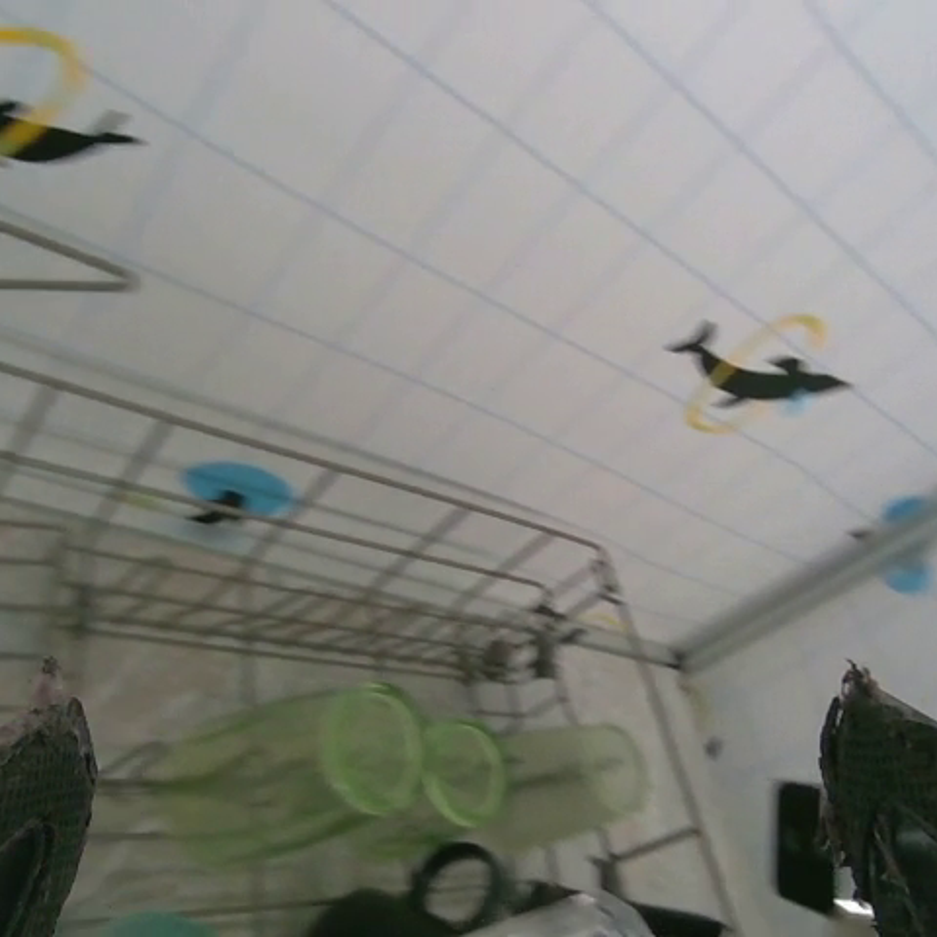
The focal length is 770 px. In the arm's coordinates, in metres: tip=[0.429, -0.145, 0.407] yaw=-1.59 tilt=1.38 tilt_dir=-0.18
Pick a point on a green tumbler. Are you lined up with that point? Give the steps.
Green tumbler: at (285, 775)
Going straight down, the gripper lands: below the picture
Offset right in the picture ≈ 0.095 m
Offset up in the picture ≈ 0.121 m
Picture right, in the arm's axes = (cos(yaw), sin(yaw)) = (cos(-1.59), sin(-1.59)) = (-0.019, -1.000)
Picture up, in the arm's axes = (-sin(yaw), cos(yaw)) = (1.000, -0.019)
Move = offset right × picture right + offset up × picture up = 0.095 × (-0.019, -1.000) + 0.121 × (1.000, -0.019) = (0.119, -0.097) m
New position = tip + move = (0.429, -0.145) + (0.119, -0.097) = (0.548, -0.242) m
Distance to move = √(0.119² + (-0.097)²) = 0.154 m
Lined up (within 0.02 m)? 0.154 ≥ 0.02, so no
